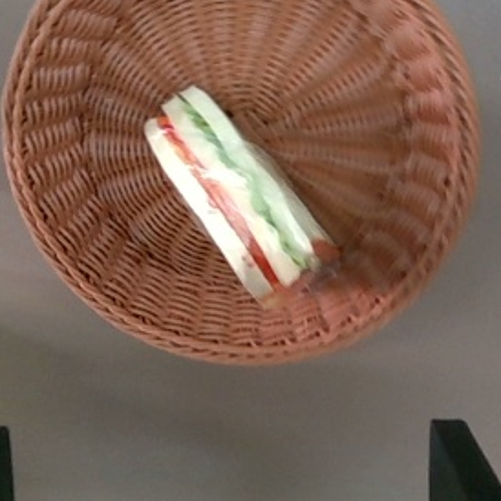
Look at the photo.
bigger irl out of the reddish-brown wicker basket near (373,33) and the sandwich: the reddish-brown wicker basket
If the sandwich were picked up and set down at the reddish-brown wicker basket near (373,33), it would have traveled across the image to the right.
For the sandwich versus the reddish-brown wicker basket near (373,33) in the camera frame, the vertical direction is down.
